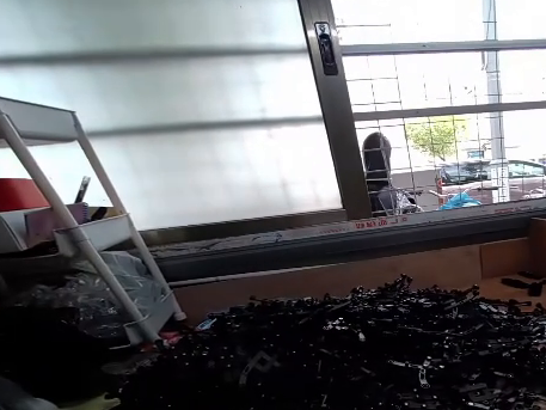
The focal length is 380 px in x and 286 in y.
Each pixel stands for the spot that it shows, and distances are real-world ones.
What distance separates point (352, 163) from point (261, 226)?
28.1 cm

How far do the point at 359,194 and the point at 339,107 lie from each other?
239 mm

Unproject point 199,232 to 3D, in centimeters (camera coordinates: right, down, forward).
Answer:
(-15.7, 8.8, 94.0)

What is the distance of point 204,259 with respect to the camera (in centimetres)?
90.4

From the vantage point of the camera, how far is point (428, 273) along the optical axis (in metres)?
0.901

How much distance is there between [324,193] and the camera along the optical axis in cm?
93.9

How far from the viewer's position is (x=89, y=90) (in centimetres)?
94.5

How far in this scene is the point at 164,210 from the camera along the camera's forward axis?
1007mm

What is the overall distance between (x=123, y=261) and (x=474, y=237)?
0.773 meters

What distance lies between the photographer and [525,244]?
0.862m

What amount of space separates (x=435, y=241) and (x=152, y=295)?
646mm

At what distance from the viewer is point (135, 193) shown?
39.93 inches

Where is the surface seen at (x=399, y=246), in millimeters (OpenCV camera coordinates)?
(296, 123, 875)

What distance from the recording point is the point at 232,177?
991 mm

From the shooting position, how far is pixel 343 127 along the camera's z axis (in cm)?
89.6

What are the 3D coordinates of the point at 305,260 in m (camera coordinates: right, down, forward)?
(0.069, 0.164, 0.869)
